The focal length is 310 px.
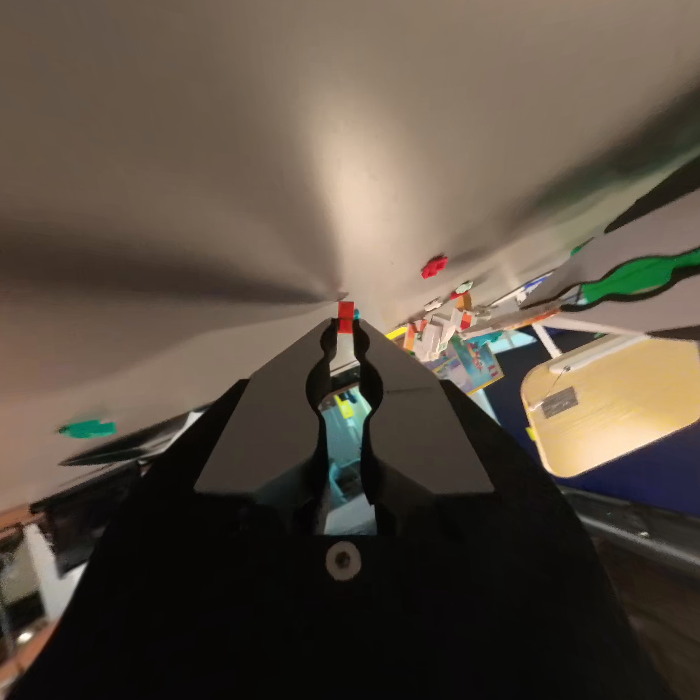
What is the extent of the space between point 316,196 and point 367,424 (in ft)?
0.19

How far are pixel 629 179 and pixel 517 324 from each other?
0.10m

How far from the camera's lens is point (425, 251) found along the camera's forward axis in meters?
0.14

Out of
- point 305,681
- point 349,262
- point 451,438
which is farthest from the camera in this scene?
point 349,262

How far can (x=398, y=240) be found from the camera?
11.5cm

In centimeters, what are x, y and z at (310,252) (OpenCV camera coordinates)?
(-1.2, -3.0, 9.4)

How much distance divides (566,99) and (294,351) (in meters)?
0.10

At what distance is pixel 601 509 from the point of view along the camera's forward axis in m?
1.70

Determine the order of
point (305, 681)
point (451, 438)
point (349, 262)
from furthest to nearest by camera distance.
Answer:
point (349, 262), point (451, 438), point (305, 681)

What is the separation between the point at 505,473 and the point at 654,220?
6.82 inches

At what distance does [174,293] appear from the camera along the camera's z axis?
0.271 ft

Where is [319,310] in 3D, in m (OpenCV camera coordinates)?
(-0.016, -0.021, 0.159)

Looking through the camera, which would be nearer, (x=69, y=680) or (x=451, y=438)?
(x=69, y=680)

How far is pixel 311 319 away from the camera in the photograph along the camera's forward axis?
17.0 centimetres

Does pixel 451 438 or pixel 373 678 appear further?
pixel 451 438

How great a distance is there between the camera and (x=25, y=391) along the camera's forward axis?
0.333 ft

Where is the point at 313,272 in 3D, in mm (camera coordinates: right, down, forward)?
(-13, -28, 110)

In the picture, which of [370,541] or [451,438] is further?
[451,438]

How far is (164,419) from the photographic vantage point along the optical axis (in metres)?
0.29

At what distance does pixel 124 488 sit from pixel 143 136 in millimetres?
2282

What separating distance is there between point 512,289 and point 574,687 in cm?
58.8

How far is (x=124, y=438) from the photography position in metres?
0.29

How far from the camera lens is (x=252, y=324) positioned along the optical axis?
135 mm
